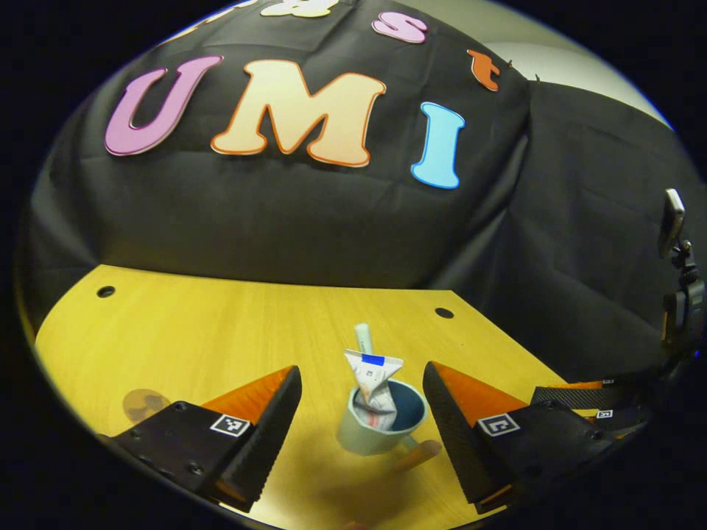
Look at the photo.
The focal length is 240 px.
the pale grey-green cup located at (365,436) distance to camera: 6.6 inches.
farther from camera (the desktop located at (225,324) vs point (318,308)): Point (318,308).
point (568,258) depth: 20.2 inches.
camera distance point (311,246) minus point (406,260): -5.2 inches.
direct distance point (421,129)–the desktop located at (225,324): 27.8 inches.
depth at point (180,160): 14.4 inches.
